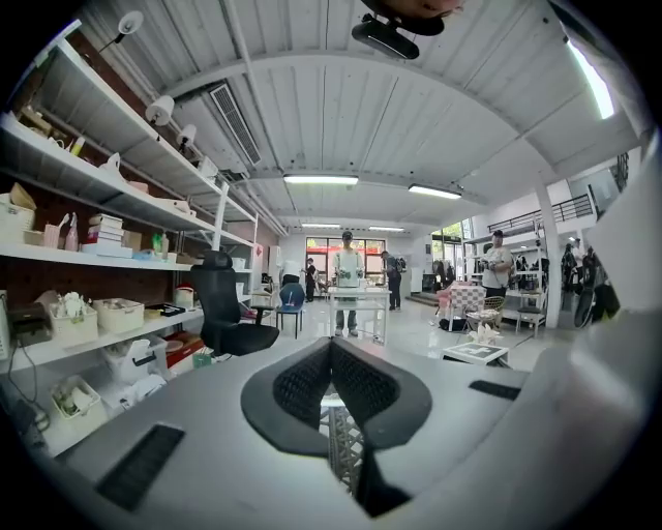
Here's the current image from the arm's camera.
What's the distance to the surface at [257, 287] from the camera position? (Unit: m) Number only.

2.76

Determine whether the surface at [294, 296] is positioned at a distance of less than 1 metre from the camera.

No.

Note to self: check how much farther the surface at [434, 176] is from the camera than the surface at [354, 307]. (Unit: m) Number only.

0.47

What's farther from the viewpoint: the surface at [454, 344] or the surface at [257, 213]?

surface at [257, 213]

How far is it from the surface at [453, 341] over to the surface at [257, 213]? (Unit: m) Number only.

3.85

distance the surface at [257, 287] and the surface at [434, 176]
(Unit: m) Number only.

4.09

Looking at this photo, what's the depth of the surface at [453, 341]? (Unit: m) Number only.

1.87

